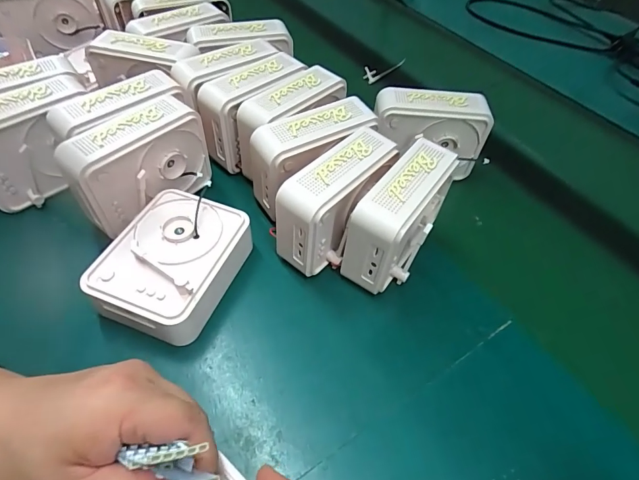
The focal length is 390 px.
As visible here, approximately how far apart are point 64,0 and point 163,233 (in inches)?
17.29

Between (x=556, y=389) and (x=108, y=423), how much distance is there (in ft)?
1.091

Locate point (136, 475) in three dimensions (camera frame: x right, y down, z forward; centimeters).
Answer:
(-9.0, 11.7, 19.5)

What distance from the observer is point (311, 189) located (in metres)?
0.313

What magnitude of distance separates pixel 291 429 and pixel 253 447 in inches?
1.16

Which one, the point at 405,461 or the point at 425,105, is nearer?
the point at 405,461

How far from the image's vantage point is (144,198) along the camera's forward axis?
0.373m

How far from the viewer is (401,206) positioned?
30.5cm

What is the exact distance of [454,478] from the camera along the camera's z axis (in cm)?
27.7

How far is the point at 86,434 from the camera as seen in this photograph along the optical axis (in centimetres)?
18.6

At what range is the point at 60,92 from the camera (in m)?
0.378

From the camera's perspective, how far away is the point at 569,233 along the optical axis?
455 millimetres

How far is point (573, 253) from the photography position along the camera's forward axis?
44.0 cm

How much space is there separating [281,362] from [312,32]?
78.2cm

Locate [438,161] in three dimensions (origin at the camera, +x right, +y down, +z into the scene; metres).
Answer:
(0.102, -0.067, 0.340)

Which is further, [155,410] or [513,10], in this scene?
[513,10]

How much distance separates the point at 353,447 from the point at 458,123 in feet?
1.097

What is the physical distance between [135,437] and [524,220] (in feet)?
1.447

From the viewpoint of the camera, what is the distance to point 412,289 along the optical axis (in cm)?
37.2

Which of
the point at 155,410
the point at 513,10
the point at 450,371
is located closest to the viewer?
the point at 155,410

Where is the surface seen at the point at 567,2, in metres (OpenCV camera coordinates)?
(0.539, -0.517, 0.858)

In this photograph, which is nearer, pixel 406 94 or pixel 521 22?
pixel 406 94

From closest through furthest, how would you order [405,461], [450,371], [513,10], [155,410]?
[155,410], [405,461], [450,371], [513,10]
